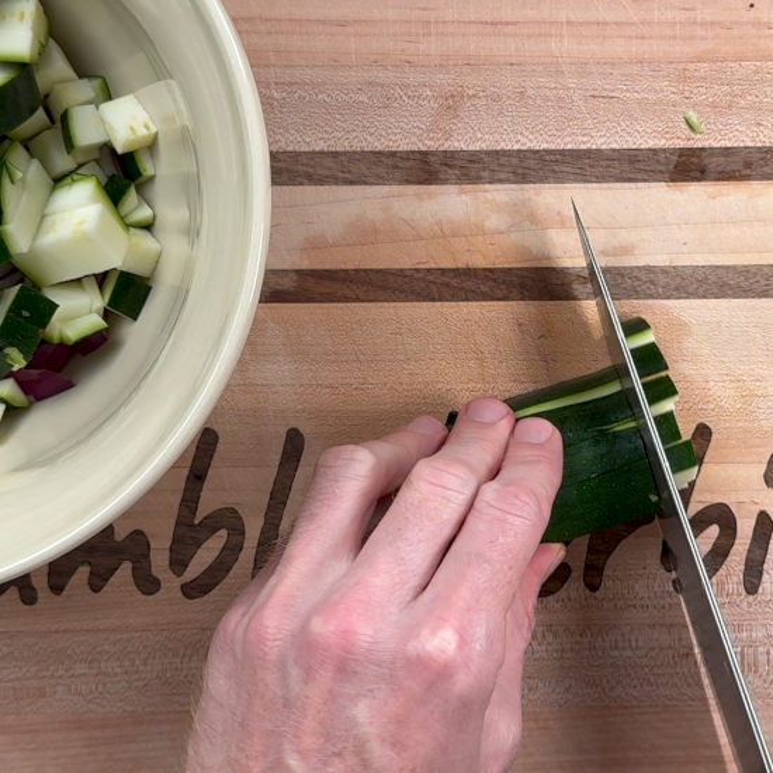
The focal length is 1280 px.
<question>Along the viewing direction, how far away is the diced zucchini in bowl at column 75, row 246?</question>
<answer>34.1 centimetres.</answer>
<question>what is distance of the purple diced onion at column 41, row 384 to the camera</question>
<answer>36.3 centimetres.</answer>
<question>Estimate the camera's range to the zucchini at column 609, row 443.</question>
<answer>43.0 centimetres.</answer>
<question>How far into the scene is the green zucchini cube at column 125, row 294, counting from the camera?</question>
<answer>35.3 centimetres.</answer>
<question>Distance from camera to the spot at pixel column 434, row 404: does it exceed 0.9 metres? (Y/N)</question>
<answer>N.</answer>
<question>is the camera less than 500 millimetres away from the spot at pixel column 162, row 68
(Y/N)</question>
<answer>Y.</answer>
